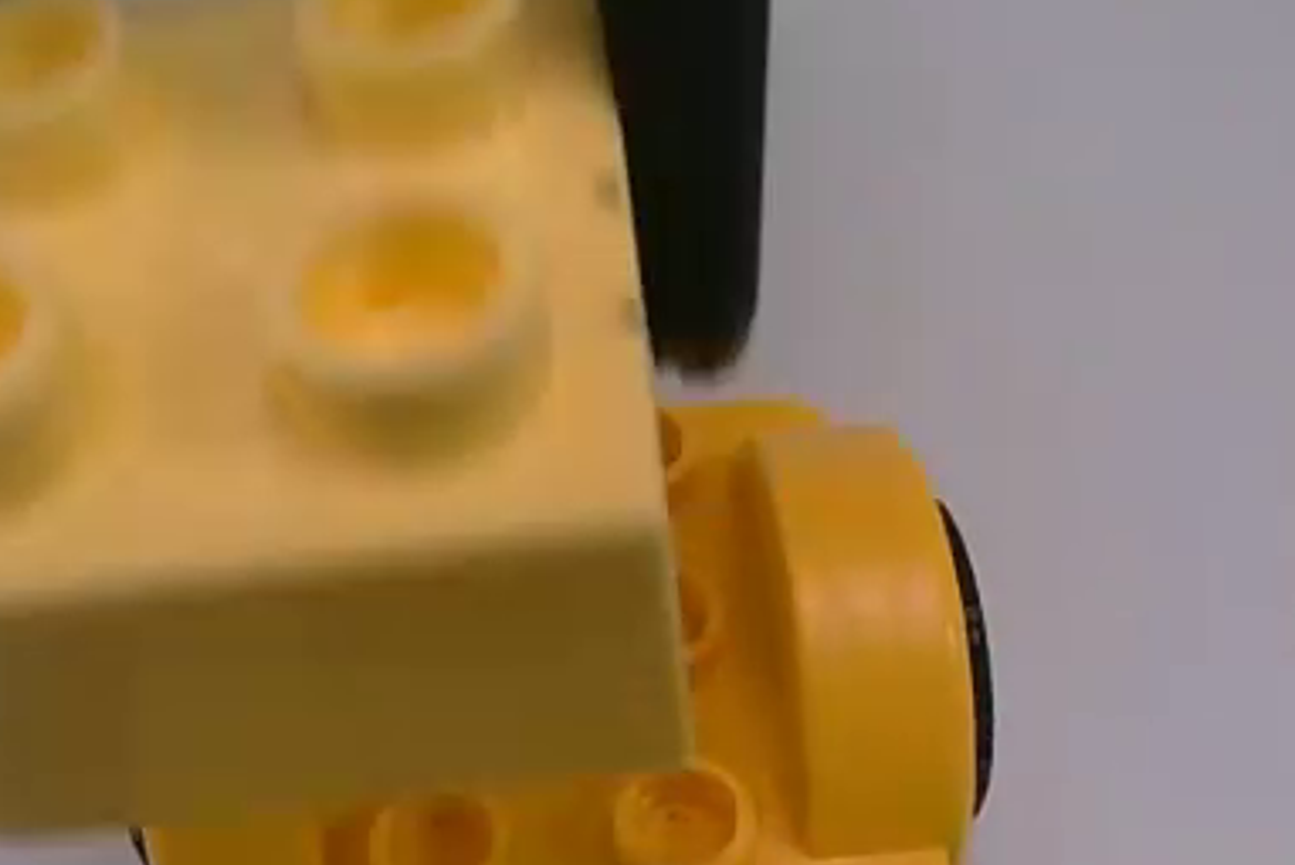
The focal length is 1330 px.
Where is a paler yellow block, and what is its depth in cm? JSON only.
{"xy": [222, 486], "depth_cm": 4.9}
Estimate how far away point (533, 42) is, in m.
0.060
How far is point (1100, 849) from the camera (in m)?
0.109
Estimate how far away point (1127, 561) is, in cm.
12.4
